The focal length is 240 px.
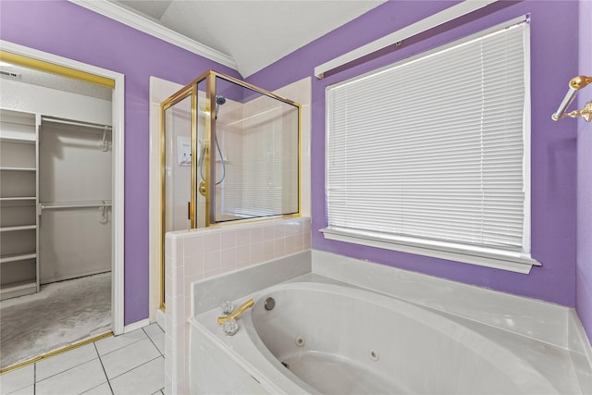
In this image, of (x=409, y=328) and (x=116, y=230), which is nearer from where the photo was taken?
(x=409, y=328)

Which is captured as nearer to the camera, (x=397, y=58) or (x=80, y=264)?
(x=397, y=58)

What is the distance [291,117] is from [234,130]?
1.71ft

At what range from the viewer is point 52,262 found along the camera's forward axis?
9.44ft

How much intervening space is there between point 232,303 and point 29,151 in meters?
3.21

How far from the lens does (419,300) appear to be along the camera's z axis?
1401 millimetres

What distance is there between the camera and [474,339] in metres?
1.04

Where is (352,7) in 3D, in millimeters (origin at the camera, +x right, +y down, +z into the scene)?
(396, -1319, 1662)

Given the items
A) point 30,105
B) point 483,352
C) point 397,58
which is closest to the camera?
point 483,352

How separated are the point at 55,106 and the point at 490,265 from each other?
166 inches

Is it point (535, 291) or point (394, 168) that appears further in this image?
point (394, 168)

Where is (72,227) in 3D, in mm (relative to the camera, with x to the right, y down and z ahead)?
(-2847, 377, 3045)

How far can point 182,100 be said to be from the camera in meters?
1.82

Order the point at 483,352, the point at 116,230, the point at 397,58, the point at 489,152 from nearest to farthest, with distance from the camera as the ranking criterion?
the point at 483,352, the point at 489,152, the point at 397,58, the point at 116,230

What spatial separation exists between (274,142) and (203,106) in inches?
25.5

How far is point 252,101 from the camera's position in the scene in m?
1.88

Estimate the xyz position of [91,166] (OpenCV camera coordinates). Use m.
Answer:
(-2.73, -0.41, 3.18)

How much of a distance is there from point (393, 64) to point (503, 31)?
52cm

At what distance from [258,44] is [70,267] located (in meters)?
3.47

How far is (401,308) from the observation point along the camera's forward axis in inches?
50.4

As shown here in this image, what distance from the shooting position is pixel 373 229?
1.64m

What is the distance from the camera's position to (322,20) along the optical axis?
1811mm

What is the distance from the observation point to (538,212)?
1.07 meters
